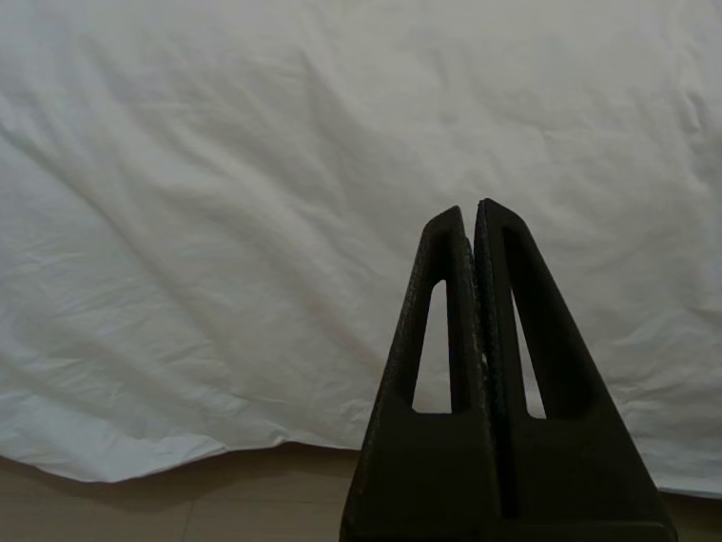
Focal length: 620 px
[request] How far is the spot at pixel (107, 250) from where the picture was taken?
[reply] 21.5 inches
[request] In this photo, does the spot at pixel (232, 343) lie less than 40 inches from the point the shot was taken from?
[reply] Yes
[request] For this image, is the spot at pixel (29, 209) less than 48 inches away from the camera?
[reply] Yes
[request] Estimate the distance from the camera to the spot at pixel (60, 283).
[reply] 21.9 inches
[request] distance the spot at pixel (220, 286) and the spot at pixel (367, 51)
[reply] 9.2 inches
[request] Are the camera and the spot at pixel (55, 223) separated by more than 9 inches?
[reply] Yes
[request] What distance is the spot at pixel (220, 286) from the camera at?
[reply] 21.8 inches
